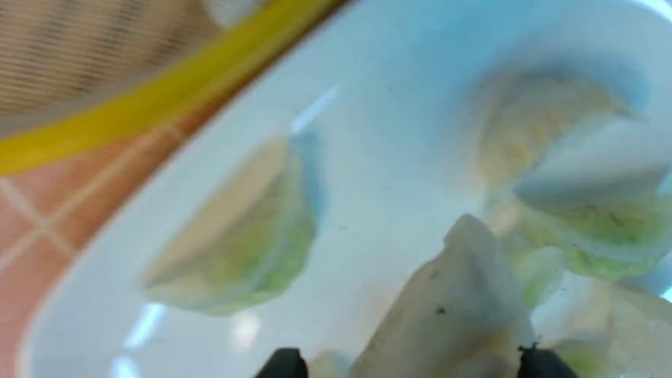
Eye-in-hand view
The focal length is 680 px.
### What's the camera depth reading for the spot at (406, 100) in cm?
21.1

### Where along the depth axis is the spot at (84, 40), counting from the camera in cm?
17.3

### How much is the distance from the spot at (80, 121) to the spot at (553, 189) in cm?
13.7

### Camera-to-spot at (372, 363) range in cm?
11.1

